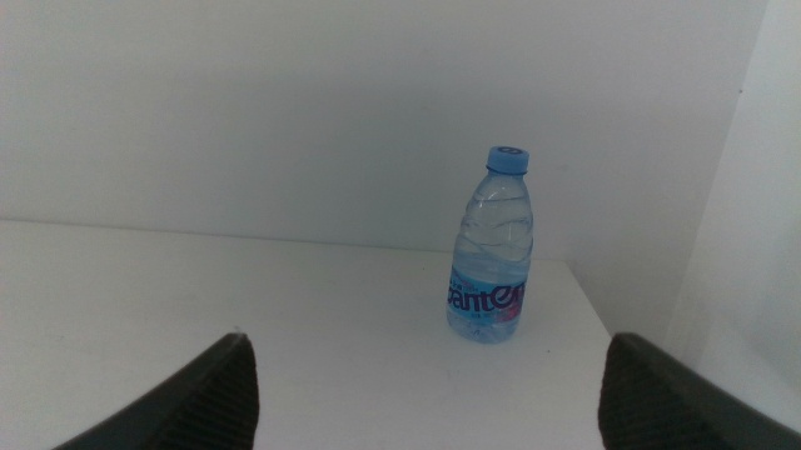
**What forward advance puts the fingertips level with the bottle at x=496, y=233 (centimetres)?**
Looks like 30.9 centimetres.

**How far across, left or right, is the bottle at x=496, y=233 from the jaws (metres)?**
Best guess: 0.066 metres to the right.

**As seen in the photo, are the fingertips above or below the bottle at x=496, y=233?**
The fingertips appear below the bottle at x=496, y=233 in the photo.

